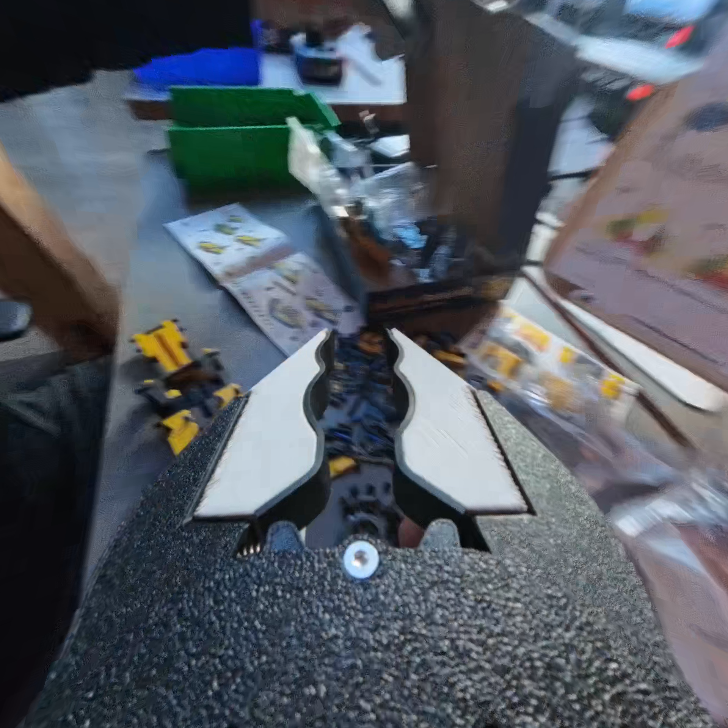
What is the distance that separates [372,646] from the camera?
0.042 meters

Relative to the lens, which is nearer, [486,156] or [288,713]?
[288,713]

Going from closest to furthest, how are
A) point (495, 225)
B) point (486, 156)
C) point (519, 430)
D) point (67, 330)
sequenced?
1. point (519, 430)
2. point (486, 156)
3. point (495, 225)
4. point (67, 330)

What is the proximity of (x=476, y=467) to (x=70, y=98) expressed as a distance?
411.9cm

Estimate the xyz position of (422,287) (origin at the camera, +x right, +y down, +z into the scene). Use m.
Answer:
(0.073, -0.095, 0.379)

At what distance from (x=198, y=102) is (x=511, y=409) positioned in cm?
80.6

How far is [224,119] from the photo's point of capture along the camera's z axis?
2.113 feet

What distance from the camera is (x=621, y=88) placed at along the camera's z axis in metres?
1.423

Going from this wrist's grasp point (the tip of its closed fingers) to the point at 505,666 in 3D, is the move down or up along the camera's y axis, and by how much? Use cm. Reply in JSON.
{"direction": "down", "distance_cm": 5.4}

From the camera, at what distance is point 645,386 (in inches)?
15.29

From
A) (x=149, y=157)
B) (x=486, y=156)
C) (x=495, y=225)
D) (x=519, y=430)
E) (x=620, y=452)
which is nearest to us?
(x=519, y=430)

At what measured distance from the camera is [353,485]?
292 millimetres

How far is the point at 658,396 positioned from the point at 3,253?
137.4cm

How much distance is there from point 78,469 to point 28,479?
4.7cm

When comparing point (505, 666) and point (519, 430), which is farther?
point (519, 430)

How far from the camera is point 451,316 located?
43.5 cm

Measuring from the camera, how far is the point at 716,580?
7.98 inches

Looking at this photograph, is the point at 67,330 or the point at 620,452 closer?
the point at 620,452

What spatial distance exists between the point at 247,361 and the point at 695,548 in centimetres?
42.0

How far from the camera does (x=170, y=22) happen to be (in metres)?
0.288

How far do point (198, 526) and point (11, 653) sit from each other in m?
0.395

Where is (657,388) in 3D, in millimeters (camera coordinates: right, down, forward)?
(372, 31, 387)

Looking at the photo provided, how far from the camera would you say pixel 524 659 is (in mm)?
41

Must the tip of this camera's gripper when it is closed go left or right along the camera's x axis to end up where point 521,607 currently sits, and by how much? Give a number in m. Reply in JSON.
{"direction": "right", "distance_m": 0.024}

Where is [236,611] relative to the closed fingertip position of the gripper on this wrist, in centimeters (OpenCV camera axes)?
(-1.9, 5.1, -10.7)

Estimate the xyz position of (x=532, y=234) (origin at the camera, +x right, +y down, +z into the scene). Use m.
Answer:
(0.212, -0.163, 0.384)

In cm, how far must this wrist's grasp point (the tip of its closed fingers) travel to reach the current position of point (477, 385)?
25.2
